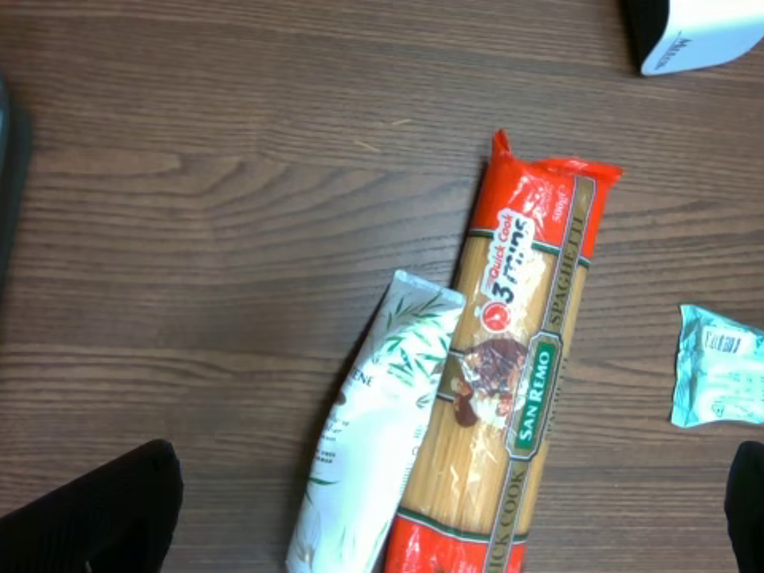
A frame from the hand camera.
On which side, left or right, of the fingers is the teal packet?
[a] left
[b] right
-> [b]
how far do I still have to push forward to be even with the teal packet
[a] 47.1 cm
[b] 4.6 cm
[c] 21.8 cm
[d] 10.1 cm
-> [c]
